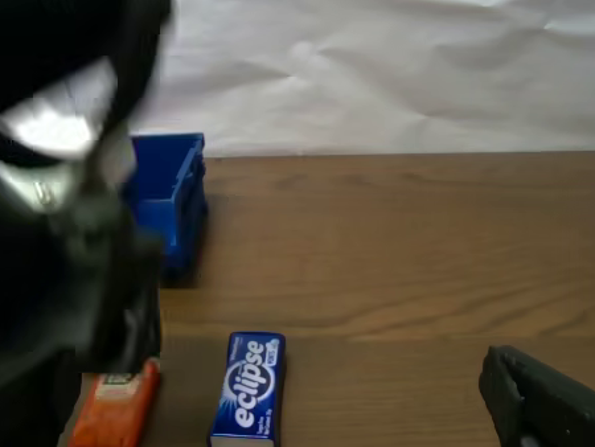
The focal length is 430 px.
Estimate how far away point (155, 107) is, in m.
0.57
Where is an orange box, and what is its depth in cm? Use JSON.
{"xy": [117, 401], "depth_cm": 26.0}
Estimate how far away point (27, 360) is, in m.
0.08
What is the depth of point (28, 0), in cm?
10.2
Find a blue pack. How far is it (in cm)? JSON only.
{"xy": [249, 388], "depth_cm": 26.4}
